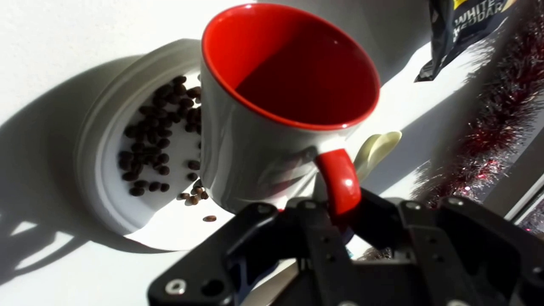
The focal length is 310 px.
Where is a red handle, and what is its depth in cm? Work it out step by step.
Position in the image: (340, 181)
Edge pixels: (330, 151), (350, 211)
Apparent size = sqrt((350 - 330)**2 + (211 - 151)**2) = 63 px
Real size ~ 2.6 cm
Depth = focal length * real size / apparent size = 310 * 2.6 / 63 = 12.8 cm
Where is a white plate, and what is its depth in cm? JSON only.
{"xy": [90, 157], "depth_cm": 22.6}
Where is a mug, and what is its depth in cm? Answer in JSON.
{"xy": [280, 97], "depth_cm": 18.6}
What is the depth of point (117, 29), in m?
0.195
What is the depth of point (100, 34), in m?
0.192
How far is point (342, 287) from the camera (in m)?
0.078
